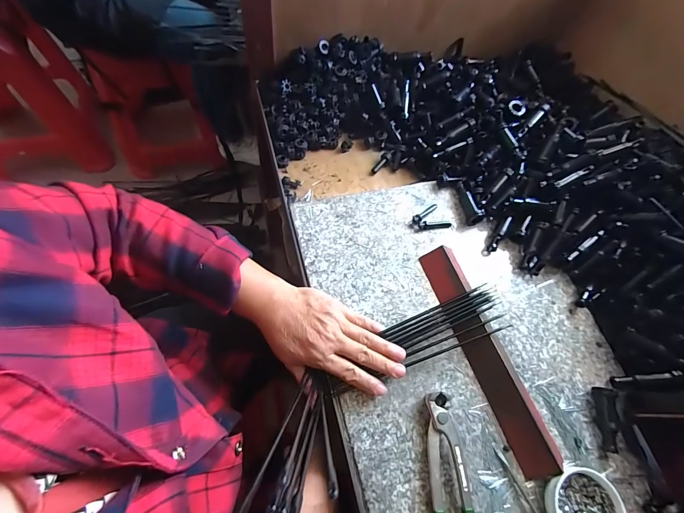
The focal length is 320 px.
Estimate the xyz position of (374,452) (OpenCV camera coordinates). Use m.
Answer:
(0.033, 0.197, 0.322)

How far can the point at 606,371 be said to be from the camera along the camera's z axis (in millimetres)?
397

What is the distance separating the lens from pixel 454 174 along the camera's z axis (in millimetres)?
482

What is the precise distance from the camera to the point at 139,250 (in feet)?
1.049

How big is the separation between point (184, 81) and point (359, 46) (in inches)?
31.85

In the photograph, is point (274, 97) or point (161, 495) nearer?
point (161, 495)

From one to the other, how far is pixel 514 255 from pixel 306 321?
0.310 metres

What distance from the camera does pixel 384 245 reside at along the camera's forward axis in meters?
0.422

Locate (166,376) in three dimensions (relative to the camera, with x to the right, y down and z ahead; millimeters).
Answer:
(-143, 97, 259)

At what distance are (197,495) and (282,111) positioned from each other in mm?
479

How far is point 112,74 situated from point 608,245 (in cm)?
137.3

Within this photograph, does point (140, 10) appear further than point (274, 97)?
Yes

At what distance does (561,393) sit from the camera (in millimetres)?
376

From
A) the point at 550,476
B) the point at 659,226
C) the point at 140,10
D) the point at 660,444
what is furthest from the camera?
the point at 140,10

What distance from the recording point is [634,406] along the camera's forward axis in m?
0.363

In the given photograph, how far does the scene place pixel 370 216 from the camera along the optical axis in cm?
43.8

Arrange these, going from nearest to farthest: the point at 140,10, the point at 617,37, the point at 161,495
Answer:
the point at 161,495 → the point at 617,37 → the point at 140,10

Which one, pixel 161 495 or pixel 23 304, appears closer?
pixel 23 304

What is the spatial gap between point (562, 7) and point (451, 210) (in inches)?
17.82

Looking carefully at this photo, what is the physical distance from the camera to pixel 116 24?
0.860m

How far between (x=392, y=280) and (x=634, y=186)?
355 millimetres

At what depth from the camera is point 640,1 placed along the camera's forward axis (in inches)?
20.50

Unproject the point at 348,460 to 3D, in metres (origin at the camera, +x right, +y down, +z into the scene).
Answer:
(0.007, 0.202, 0.317)
